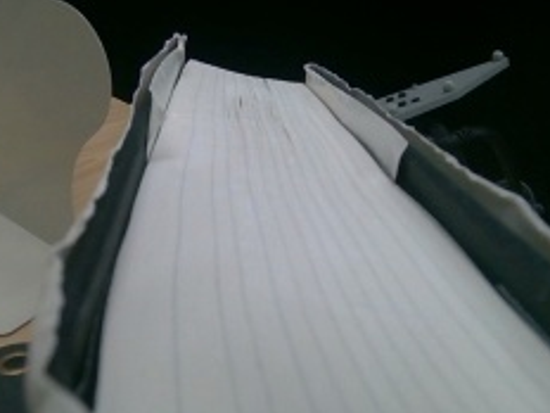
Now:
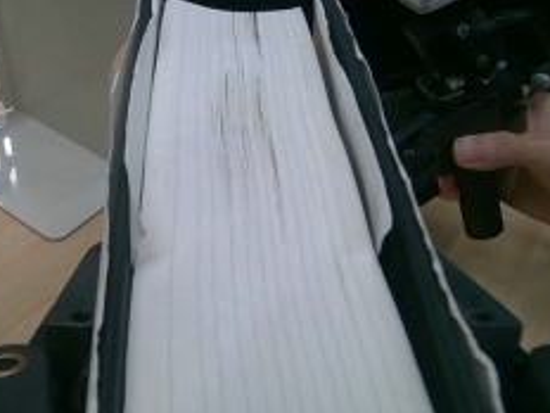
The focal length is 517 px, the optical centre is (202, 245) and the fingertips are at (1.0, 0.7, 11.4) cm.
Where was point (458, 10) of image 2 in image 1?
[422, 125]
